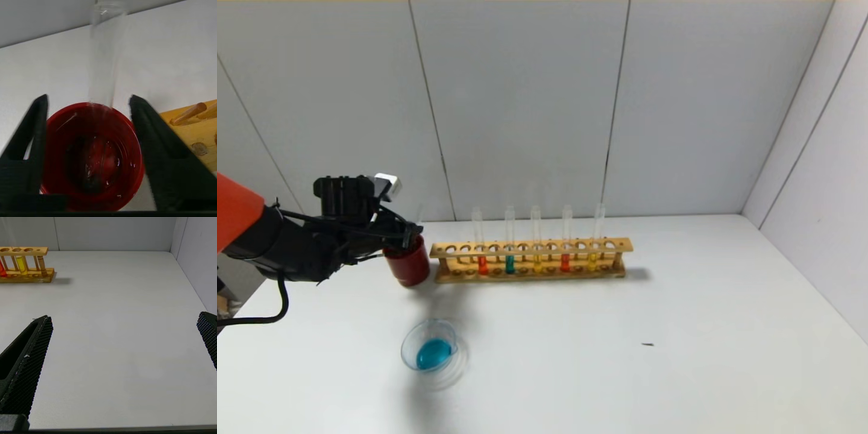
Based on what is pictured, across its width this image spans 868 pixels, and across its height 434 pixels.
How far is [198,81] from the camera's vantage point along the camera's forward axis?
0.271 meters

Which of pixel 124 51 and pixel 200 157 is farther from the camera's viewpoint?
pixel 124 51

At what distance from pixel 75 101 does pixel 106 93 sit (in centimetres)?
4.2

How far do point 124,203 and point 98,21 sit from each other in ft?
0.843

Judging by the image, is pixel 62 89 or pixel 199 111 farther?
pixel 62 89

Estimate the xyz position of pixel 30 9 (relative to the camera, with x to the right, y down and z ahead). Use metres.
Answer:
(-0.101, -0.130, 0.239)

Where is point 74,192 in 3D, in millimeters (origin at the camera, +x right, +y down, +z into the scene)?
(-34, 84, 191)

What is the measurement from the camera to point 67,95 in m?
0.258

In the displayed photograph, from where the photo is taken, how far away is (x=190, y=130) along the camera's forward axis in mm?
156

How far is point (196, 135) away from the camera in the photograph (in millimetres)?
155

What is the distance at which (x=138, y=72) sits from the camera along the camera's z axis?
273 millimetres

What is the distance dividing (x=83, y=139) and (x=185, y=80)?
0.508 feet

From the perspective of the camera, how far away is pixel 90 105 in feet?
0.520

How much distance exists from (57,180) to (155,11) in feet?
0.907

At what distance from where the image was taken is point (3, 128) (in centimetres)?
23.9

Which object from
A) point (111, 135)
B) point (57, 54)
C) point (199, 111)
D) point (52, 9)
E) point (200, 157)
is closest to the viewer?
point (200, 157)

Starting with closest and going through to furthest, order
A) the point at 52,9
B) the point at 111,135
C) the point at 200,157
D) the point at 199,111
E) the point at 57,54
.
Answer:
the point at 200,157
the point at 199,111
the point at 111,135
the point at 52,9
the point at 57,54

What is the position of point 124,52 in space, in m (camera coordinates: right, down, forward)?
(0.021, -0.079, 0.282)

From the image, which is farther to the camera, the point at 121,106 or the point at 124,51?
the point at 124,51

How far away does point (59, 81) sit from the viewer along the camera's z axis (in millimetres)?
265

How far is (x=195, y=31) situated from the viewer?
0.974 feet

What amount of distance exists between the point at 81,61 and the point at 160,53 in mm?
111

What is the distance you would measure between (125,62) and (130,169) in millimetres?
159
